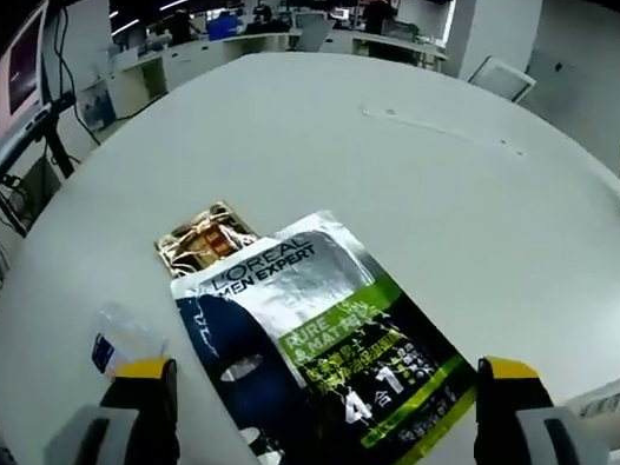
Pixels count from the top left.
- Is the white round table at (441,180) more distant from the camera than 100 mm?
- yes
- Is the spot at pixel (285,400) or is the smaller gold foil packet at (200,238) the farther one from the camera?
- the smaller gold foil packet at (200,238)
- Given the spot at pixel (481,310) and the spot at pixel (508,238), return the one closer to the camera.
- the spot at pixel (481,310)
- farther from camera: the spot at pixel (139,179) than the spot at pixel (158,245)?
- yes
